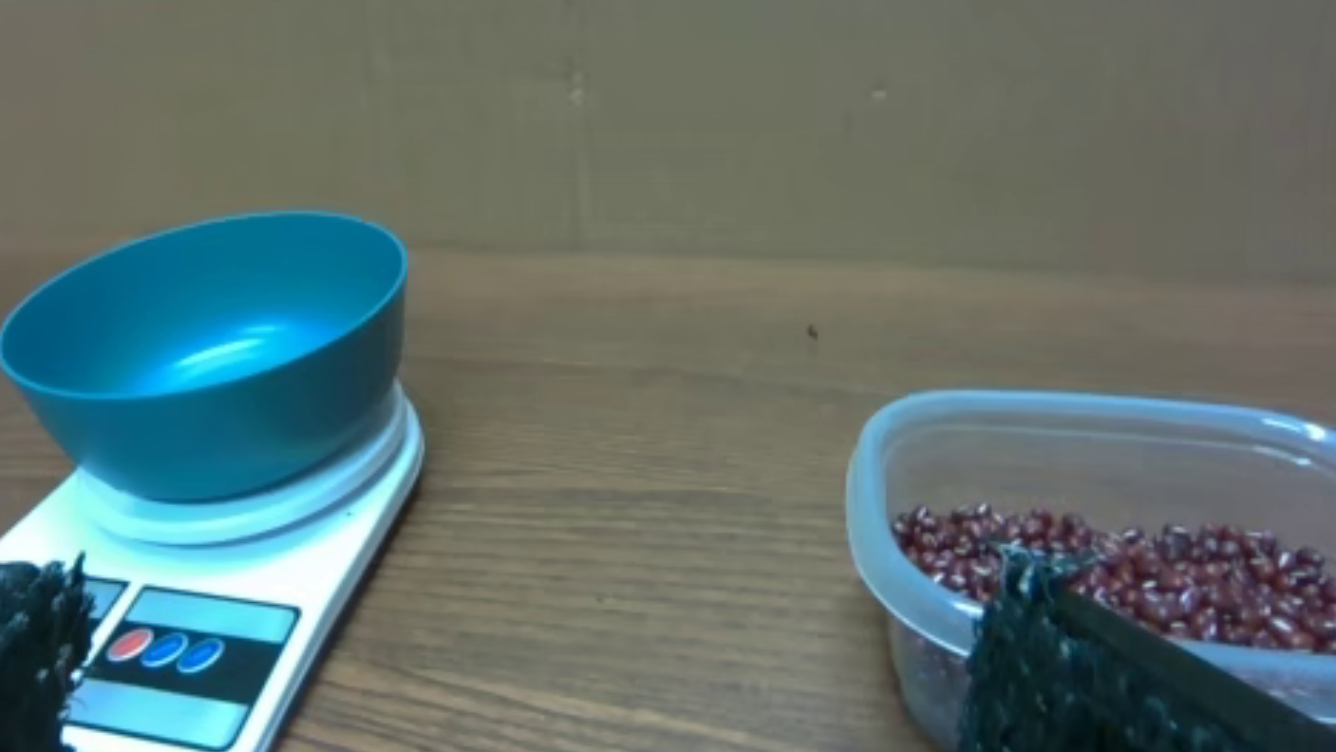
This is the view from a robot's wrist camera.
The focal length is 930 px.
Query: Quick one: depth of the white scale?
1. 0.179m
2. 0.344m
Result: 2
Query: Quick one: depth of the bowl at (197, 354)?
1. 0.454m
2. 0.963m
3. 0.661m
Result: 1
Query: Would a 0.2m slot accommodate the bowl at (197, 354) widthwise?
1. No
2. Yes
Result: 2
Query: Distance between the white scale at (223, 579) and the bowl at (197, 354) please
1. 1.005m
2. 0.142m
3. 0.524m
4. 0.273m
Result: 2
